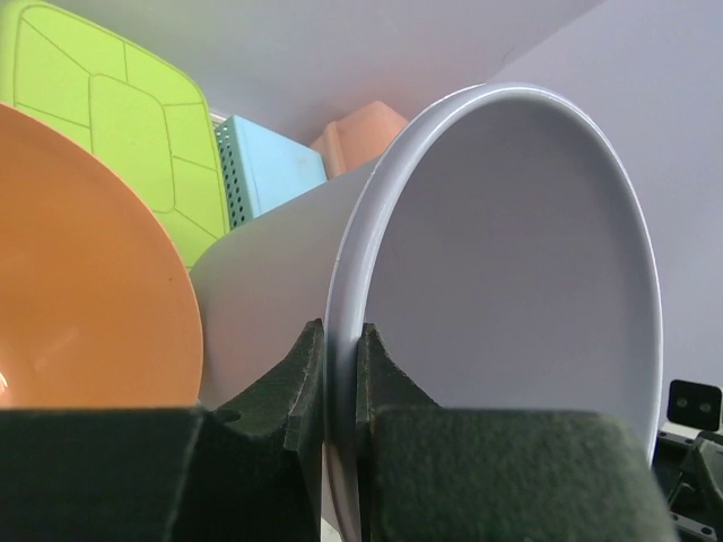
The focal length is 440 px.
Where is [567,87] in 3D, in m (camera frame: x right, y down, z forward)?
(0.363, -0.339, 0.787)

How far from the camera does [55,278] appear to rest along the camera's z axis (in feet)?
0.92

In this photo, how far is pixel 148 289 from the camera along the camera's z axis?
0.900 feet

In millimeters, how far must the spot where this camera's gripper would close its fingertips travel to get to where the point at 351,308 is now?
22

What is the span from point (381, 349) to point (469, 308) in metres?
0.20

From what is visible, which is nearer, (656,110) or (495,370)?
(495,370)

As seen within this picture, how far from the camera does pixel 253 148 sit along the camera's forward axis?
645 millimetres

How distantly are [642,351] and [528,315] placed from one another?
69 mm

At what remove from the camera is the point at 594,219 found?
27.0 cm

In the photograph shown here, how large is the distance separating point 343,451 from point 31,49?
0.56 metres

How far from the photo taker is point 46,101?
42.2 cm

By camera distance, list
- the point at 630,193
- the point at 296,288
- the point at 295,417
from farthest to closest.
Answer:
the point at 630,193
the point at 296,288
the point at 295,417

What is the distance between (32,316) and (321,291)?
9.30 inches

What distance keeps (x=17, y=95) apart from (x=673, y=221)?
0.86 m

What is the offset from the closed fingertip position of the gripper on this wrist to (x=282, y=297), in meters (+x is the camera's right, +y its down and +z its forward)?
(-0.028, -0.010, 0.035)

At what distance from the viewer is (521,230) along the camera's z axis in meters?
0.28

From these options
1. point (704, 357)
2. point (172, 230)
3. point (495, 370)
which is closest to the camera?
point (495, 370)

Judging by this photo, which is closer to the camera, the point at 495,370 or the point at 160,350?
the point at 160,350

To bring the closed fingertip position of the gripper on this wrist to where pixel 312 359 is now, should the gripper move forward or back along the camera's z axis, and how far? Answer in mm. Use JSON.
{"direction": "back", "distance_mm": 43}

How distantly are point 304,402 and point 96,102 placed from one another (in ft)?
1.69

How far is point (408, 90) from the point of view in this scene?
824 mm

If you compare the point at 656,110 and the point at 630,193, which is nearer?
the point at 630,193

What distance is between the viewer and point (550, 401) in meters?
0.29

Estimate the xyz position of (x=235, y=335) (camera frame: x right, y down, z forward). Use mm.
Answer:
(-66, 30, 226)

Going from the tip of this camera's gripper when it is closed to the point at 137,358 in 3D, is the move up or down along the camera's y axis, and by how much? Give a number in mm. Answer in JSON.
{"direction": "down", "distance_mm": 32}

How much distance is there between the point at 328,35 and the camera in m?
0.65

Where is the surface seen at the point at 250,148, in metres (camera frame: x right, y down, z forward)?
(-0.166, -0.185, 0.638)
